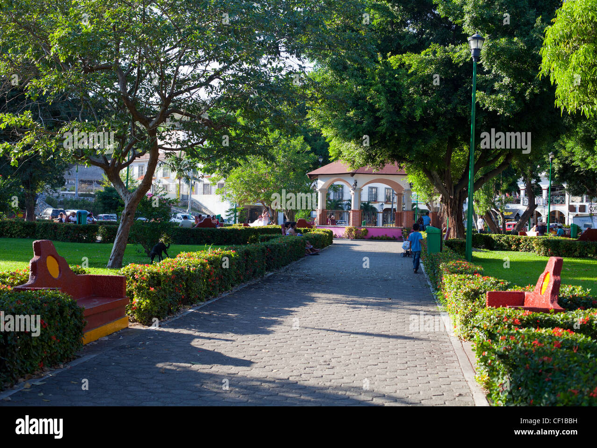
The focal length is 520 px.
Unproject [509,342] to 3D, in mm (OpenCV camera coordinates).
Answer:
(1865, 1048, 4562)

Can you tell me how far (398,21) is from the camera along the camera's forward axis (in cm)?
2375

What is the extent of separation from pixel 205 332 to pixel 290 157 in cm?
3363

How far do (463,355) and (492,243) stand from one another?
22.8 metres

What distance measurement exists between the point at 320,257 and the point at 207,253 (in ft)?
35.4

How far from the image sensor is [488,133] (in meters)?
22.0

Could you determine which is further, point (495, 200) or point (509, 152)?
point (495, 200)

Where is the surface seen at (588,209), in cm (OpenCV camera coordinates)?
(3709, -189, 6615)

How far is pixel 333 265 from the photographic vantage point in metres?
18.9

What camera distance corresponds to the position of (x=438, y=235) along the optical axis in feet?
58.1

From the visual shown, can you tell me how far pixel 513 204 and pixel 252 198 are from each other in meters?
47.3

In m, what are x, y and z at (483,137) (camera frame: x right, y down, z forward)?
(8.04, -3.77, 22.39)

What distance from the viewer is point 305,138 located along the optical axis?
189 feet

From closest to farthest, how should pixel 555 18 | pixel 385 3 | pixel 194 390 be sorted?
pixel 194 390
pixel 555 18
pixel 385 3

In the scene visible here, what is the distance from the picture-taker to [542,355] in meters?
4.21

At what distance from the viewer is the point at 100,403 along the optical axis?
185 inches

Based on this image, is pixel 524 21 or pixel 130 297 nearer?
pixel 130 297

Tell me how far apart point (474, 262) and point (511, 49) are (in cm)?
792

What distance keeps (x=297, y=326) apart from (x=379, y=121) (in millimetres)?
15200

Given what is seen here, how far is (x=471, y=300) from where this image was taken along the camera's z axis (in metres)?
7.75

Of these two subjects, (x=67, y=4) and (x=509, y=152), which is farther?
(x=509, y=152)

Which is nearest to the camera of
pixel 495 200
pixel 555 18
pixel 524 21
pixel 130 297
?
pixel 130 297

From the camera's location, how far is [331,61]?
14.6 m
